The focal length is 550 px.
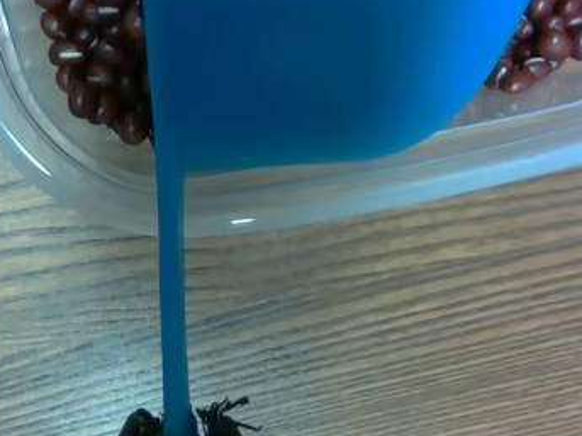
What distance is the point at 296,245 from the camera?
0.186 meters

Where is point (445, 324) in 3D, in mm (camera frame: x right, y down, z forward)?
(54, 39, 209)

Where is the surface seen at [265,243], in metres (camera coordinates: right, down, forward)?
(-0.009, 0.009, 0.183)

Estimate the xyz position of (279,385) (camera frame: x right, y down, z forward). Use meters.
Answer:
(-0.005, 0.061, 0.200)

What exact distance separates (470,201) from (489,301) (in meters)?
0.040

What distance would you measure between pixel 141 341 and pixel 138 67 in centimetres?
9.4

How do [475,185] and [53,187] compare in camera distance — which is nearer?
[53,187]

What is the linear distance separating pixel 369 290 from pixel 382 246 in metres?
0.016

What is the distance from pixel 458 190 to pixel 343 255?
0.043 m

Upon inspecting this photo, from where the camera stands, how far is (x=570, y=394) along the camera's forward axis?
232 mm

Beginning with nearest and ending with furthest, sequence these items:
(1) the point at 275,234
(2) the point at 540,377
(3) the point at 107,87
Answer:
(3) the point at 107,87, (1) the point at 275,234, (2) the point at 540,377

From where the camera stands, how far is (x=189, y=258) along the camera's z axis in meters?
0.178

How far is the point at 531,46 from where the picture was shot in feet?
0.542

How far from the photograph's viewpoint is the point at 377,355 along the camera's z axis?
0.206 m

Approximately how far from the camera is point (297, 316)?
194mm

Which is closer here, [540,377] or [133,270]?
[133,270]

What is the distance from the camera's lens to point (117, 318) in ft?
0.585

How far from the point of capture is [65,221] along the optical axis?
16.5 centimetres

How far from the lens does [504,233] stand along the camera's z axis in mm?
203

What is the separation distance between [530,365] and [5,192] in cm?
19.9

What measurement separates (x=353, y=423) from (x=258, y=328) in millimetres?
57

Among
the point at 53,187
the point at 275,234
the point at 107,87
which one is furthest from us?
the point at 275,234

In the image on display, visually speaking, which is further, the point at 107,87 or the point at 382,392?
the point at 382,392
